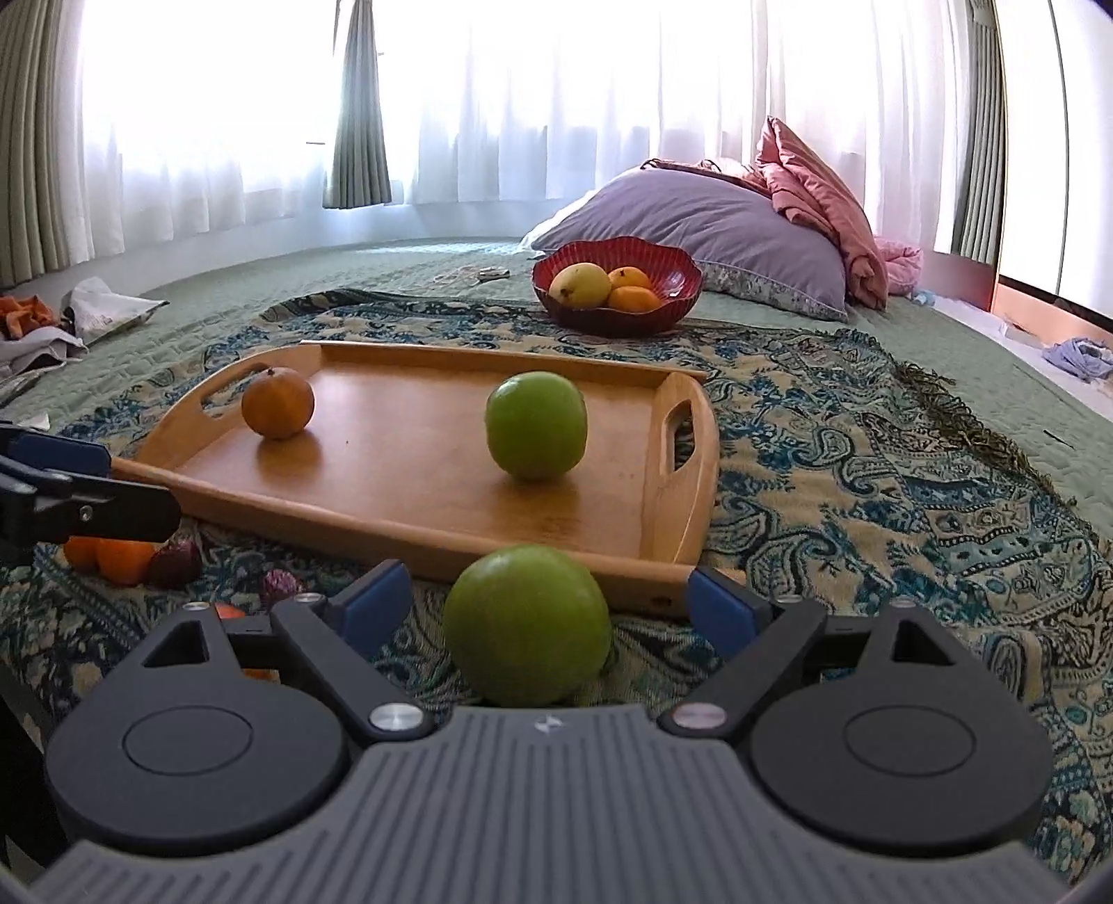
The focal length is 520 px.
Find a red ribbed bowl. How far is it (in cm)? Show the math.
Position in the image: (674, 274)
Edge pixels: (533, 287), (701, 287)
Apparent size = 701 - 533 = 168 px
Real size ≈ 21.2 cm
Depth = focal length · real size / apparent size = 520 · 21.2 / 168 = 65.6 cm
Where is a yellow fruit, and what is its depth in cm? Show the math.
Position in the image: (581, 284)
Edge pixels: (558, 274), (606, 298)
Apparent size = √((606 - 558)² + (298 - 274)²) = 54 px
Real size ≈ 6.5 cm
Depth = focal length · real size / apparent size = 520 · 6.5 / 54 = 62.6 cm
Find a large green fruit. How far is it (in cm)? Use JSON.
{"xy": [527, 619], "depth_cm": 15.1}
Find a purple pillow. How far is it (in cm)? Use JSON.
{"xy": [755, 255], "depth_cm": 84.9}
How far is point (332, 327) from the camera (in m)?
0.590
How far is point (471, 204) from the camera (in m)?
1.716
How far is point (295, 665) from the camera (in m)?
0.071
